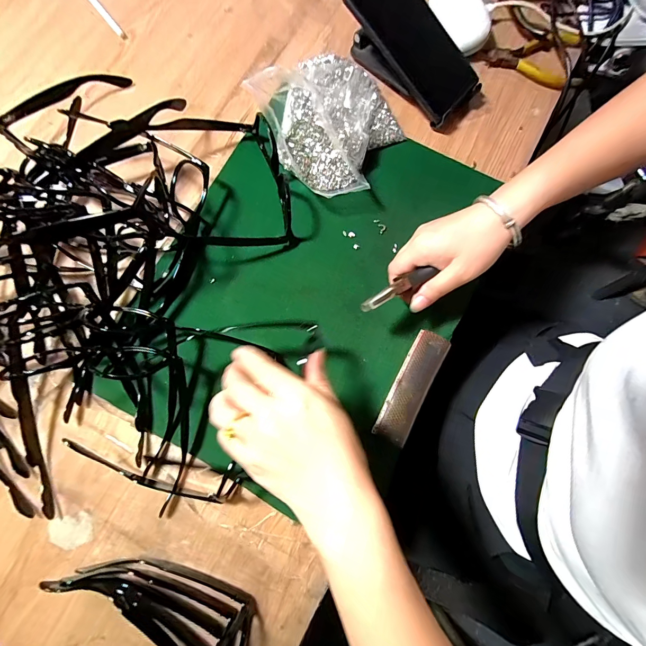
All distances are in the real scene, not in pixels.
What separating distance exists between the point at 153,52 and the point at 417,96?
333mm

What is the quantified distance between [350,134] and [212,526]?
0.43 meters

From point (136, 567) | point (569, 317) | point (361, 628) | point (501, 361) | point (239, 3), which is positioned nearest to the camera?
point (361, 628)

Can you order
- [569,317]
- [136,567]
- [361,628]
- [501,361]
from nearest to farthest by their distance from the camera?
[361,628] → [136,567] → [501,361] → [569,317]

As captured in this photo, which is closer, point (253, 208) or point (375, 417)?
point (375, 417)

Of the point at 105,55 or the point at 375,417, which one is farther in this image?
the point at 105,55

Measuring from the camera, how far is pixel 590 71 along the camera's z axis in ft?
1.47

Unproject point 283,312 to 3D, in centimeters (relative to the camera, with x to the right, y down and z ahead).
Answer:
(-4.3, -1.1, 35.0)

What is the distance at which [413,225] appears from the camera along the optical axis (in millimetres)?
370

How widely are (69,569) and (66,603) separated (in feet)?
0.12

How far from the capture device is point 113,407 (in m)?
0.33

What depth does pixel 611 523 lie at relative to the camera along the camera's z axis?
0.19m

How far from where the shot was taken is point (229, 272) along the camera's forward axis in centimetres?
35.8

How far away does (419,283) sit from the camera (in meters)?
0.29

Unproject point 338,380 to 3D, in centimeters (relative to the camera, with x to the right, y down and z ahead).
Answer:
(1.6, 5.9, 33.5)

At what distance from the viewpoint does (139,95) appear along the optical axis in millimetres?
404

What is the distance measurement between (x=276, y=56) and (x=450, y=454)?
53.4 cm

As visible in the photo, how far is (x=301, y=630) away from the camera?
295 mm

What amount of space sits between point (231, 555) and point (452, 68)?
57.6 centimetres

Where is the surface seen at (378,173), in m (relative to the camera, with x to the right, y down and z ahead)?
(0.065, -0.174, 0.383)

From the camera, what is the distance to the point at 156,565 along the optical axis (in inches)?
11.88

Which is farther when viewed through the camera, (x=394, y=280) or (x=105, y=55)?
(x=105, y=55)

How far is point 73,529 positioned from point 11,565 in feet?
0.21
